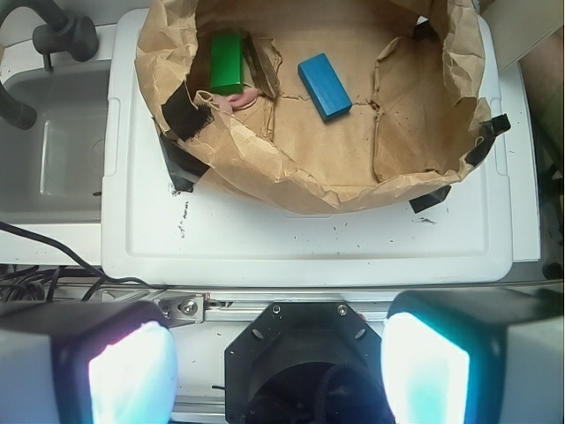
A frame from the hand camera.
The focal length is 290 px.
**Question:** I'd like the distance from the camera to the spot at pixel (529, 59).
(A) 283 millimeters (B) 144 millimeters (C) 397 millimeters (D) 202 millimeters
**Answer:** (A)

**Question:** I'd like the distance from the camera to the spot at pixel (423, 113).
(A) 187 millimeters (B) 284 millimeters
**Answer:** (B)

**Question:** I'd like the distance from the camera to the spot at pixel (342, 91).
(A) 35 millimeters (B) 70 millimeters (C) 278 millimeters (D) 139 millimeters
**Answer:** (C)

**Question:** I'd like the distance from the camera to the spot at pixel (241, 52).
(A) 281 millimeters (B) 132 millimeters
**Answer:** (A)

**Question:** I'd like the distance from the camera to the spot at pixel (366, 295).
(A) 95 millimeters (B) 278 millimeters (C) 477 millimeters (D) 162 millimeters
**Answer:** (B)

